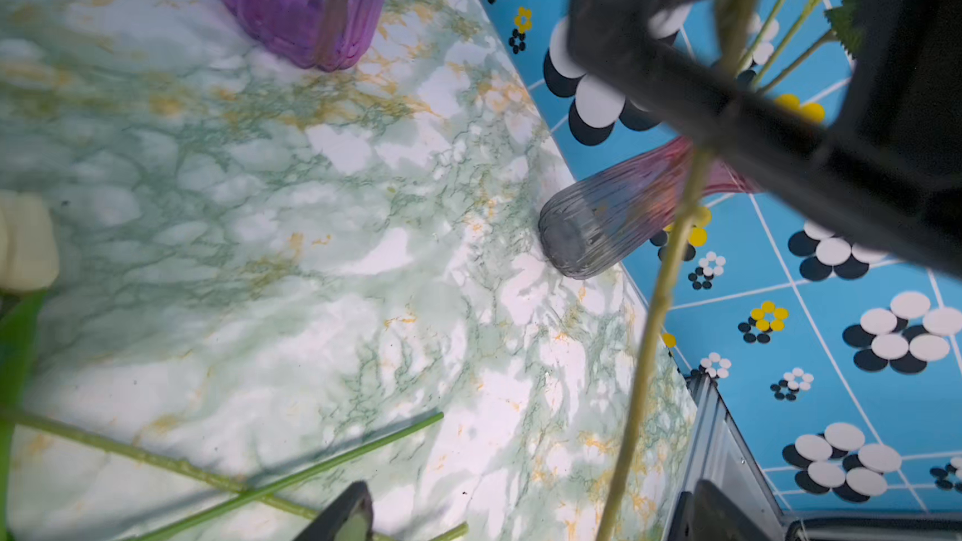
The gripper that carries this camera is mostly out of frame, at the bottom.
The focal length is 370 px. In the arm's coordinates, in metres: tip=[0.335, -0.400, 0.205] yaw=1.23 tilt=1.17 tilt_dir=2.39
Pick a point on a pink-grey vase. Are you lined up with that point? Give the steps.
Pink-grey vase: pixel (310, 15)
Where the gripper would land, going straight down: (302, 515)
Offset right in the image: about -0.093 m, after correcting for the viewing angle (in raw pixels, the point is right of the landing spot)
Offset up in the image: about 0.294 m
Image right, in the arm's axes = (cos(yaw), sin(yaw)) = (cos(1.23), sin(1.23)) = (0.334, 0.942)
Image up, in the arm's axes = (-sin(yaw), cos(yaw)) = (-0.942, 0.334)
Move = offset right * image right + offset up * image up = -0.093 * (0.334, 0.942) + 0.294 * (-0.942, 0.334) = (-0.308, 0.011) m
New position = tip + move = (0.335, -0.400) + (-0.308, 0.011) = (0.027, -0.389) m
Distance to move = sqrt((-0.308)^2 + 0.011^2) = 0.308 m
Lined up (within 0.02 m)? 0.308 >= 0.02, so no
